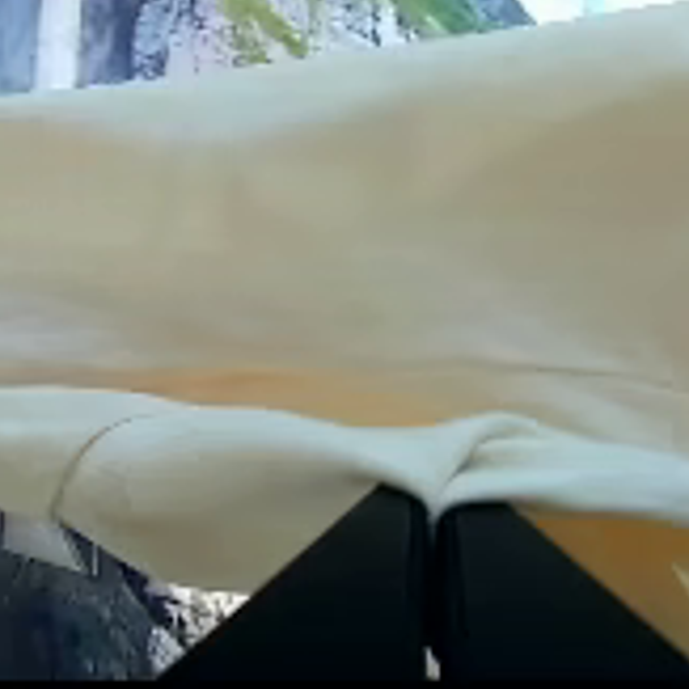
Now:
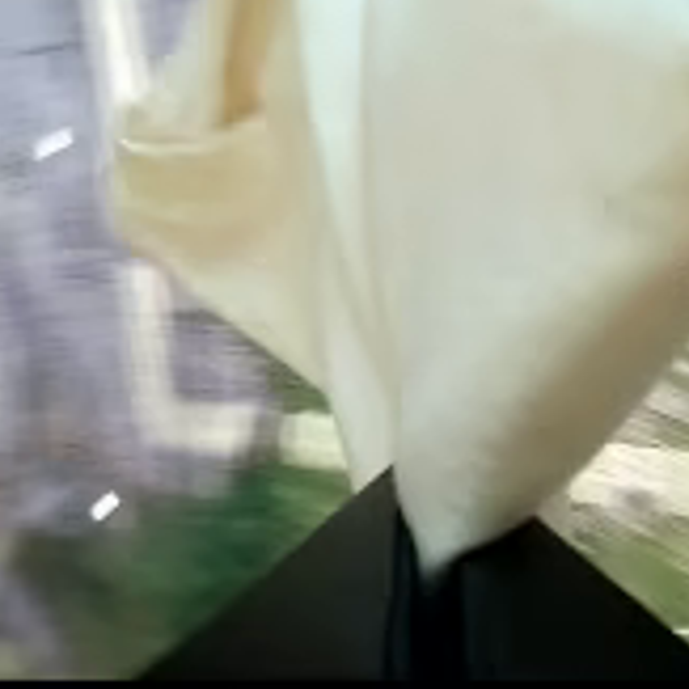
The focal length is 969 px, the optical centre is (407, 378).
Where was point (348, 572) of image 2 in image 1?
on the gripper
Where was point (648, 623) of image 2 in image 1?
on the gripper
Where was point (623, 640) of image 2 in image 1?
on the gripper
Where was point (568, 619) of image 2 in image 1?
on the gripper
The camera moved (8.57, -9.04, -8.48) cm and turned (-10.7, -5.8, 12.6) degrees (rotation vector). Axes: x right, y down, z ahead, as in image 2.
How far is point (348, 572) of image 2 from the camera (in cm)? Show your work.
Match in image 1: it moves with the camera, so can't triangulate
Depth by eye ≈ 12.2 cm
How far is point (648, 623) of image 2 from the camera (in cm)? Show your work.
Match in image 1: it moves with the camera, so can't triangulate
Depth by eye ≈ 10.8 cm
